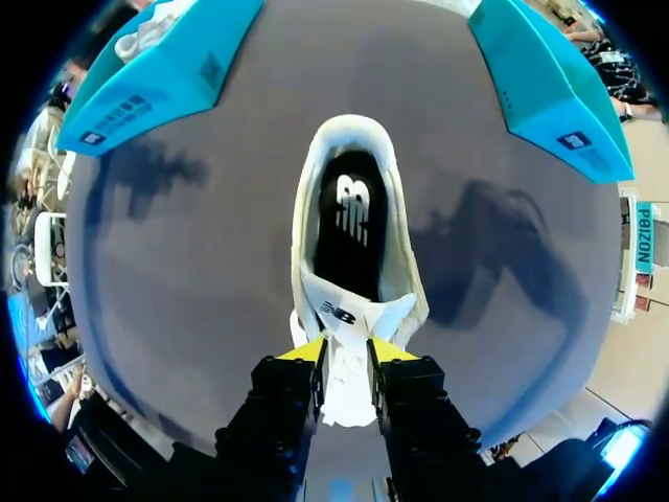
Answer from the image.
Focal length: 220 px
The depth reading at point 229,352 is twenty-three centimetres.
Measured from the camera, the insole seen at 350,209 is eighteen centimetres away.
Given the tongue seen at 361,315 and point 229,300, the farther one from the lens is point 229,300.
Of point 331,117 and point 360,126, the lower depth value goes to point 360,126.
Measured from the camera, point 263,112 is twenty-one centimetres away.
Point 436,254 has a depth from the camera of twenty-three centimetres.
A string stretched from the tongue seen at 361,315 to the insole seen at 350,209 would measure ten centimetres.
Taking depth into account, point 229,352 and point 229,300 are seven centimetres apart.
